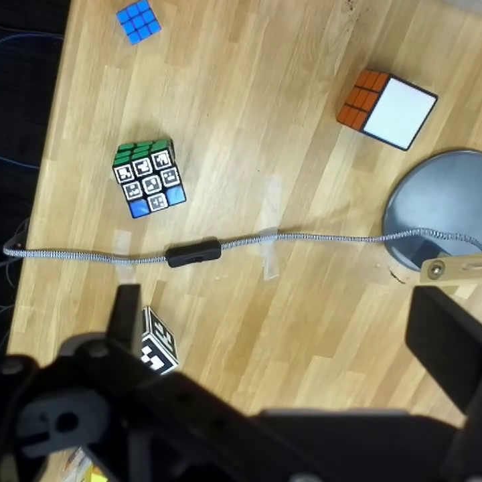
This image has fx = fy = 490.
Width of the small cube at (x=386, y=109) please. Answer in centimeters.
Looks like 7.5 centimeters.
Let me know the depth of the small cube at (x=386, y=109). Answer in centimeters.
About 44.9 centimeters.
